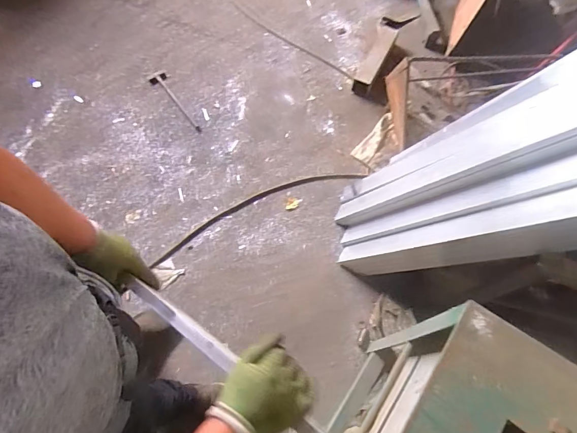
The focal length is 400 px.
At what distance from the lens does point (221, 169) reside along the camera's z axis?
64.01 inches

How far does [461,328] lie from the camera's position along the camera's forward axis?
0.695 meters

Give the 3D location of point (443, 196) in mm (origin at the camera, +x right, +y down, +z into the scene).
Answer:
(414, -52, 1061)

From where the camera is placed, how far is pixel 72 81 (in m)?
1.802

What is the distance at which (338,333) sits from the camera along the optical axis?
4.503 feet

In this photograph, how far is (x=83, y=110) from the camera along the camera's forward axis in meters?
1.709

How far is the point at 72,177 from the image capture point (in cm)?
159.9

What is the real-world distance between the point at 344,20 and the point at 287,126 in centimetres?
63.5

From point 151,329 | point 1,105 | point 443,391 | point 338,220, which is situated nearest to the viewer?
point 443,391

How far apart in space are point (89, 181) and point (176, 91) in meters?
0.537

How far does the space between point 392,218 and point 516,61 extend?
2.627 ft

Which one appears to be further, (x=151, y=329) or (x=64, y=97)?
(x=64, y=97)

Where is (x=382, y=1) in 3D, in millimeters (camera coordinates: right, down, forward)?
(451, -1036, 1912)

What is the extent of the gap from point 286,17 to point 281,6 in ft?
0.205

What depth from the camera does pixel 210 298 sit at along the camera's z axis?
142.1 centimetres

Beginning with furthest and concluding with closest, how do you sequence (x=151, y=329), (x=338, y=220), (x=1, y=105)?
(x=1, y=105) > (x=338, y=220) > (x=151, y=329)

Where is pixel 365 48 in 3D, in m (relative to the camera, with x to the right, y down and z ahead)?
(0.354, -0.774, 1.824)

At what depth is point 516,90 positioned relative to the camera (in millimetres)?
1025

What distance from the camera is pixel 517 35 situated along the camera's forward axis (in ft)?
5.088

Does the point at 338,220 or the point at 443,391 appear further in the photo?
the point at 338,220

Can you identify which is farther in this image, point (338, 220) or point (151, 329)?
point (338, 220)

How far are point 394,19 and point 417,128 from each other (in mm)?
601

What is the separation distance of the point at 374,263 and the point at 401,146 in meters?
0.585
